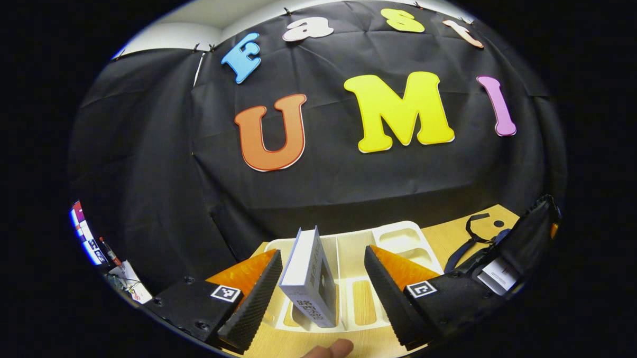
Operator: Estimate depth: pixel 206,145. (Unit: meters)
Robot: 0.581
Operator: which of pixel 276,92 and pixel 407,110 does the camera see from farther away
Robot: pixel 276,92
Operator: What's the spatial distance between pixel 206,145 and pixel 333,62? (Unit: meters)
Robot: 0.619
